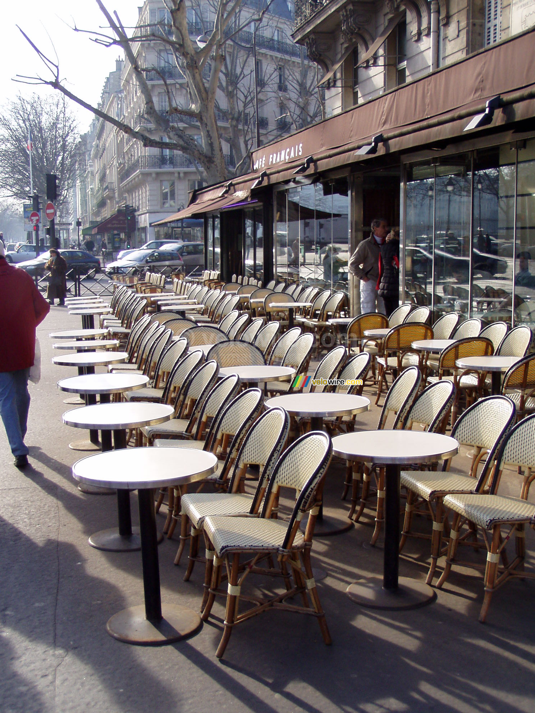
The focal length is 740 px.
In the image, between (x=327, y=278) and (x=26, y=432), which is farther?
(x=327, y=278)

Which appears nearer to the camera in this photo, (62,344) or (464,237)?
(62,344)

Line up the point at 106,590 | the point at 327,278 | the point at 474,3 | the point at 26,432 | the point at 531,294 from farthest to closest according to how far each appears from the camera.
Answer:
the point at 327,278 > the point at 474,3 > the point at 531,294 > the point at 26,432 > the point at 106,590

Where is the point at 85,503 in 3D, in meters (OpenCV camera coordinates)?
(-1.29, 1.04, 5.23)

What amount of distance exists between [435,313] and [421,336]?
306cm

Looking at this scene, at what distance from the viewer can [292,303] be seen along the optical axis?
11.8 metres

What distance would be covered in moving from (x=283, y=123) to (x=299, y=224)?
103 ft

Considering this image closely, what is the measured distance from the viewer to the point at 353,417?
535 cm

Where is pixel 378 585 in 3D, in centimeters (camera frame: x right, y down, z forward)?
(56, 116, 375)

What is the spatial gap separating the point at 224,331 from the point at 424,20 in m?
8.64

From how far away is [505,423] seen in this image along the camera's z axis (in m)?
3.90

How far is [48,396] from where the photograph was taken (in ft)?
30.0

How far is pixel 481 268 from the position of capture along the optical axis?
9.57 meters

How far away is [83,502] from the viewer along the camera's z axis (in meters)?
5.25

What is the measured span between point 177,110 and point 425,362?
52.3 ft

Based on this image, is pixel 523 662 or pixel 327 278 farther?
pixel 327 278

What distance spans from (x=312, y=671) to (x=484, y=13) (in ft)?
41.4

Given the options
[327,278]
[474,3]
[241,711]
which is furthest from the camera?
[327,278]

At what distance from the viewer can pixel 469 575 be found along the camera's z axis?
387cm

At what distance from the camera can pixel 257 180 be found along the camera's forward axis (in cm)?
1373

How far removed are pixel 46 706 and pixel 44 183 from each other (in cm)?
6456

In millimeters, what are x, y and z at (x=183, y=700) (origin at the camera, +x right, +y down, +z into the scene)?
(-316, 1304, 2797)

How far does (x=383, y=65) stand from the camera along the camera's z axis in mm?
15773
